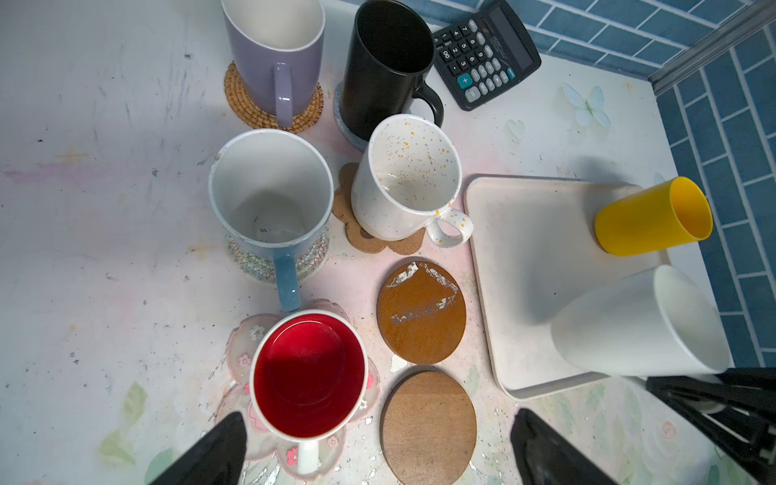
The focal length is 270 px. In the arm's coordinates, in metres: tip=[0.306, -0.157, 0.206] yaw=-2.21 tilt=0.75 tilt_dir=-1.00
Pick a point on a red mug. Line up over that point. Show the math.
Red mug: at (308, 374)
Where the gripper would land: (316, 364)
Error right in the picture: about -0.007 m
Error up in the picture: about -0.009 m
Picture right, in the arm's axes = (cos(yaw), sin(yaw)) = (cos(-2.21), sin(-2.21)) = (-0.597, -0.803)
Picture up, in the arm's axes = (-sin(yaw), cos(yaw)) = (0.803, -0.597)
Move = error right * picture right + error up * picture up = -0.007 * (-0.597, -0.803) + (-0.009) * (0.803, -0.597) = (-0.003, 0.011) m
New position = tip + move = (0.306, -0.157) + (-0.003, 0.011) = (0.303, -0.146) m
Distance to move = sqrt((-0.003)^2 + 0.011^2) = 0.011 m
Lined up already (within 0.02 m)? 0.011 < 0.02, so yes
